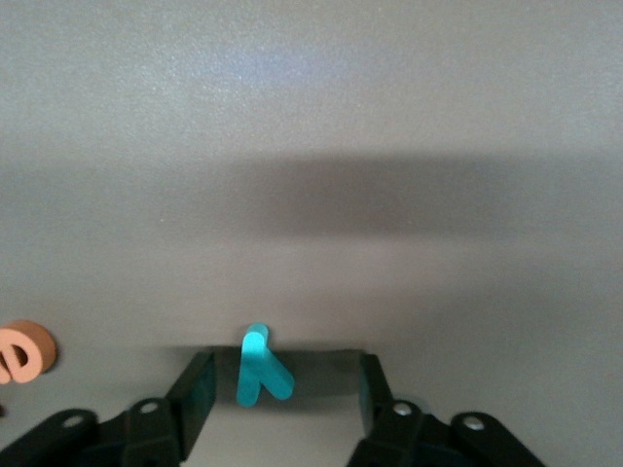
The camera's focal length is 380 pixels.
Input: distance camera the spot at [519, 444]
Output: 4 inches
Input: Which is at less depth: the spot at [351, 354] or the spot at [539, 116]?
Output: the spot at [539, 116]
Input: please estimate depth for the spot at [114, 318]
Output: 6 inches
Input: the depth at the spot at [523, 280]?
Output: 6 inches
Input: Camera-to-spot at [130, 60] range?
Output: 5 inches
